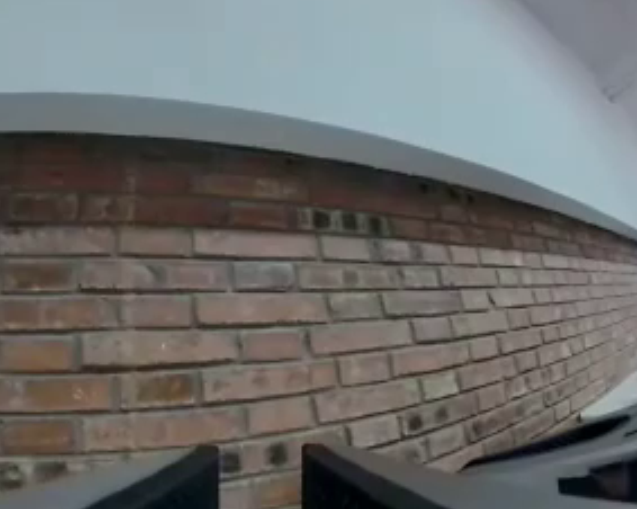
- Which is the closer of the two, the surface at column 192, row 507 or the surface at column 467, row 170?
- The surface at column 192, row 507
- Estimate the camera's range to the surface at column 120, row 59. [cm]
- 41.6 cm
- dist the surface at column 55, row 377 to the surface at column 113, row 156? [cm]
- 37.8 cm
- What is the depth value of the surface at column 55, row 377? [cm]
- 36.5 cm
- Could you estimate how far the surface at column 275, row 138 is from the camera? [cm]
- 58.2 cm
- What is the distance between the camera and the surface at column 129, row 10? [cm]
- 45.3 cm
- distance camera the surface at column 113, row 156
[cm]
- 51.5 cm
